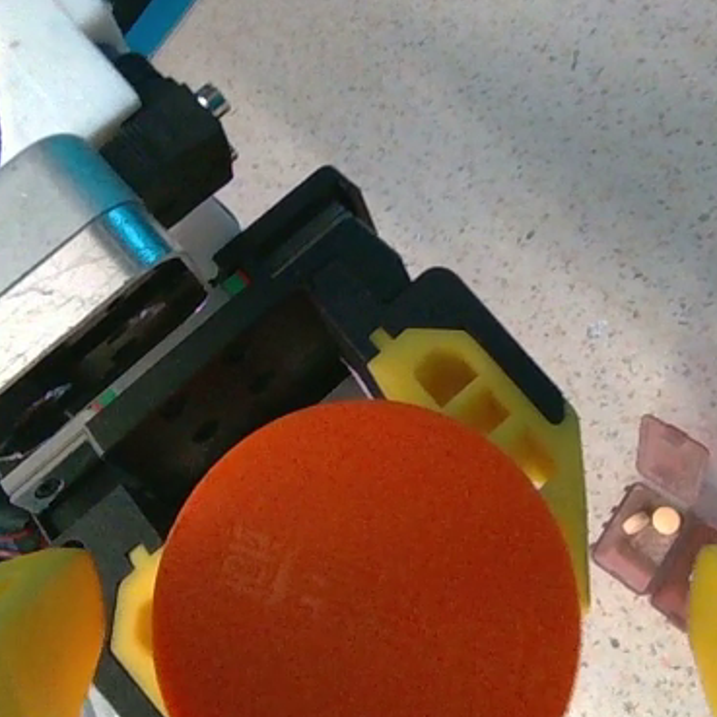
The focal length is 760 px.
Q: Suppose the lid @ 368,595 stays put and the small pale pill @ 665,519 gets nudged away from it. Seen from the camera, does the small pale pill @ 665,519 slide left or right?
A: right
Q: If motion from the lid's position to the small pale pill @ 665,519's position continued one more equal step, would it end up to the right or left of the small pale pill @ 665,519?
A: right
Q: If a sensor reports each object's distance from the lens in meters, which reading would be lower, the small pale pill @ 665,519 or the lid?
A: the lid
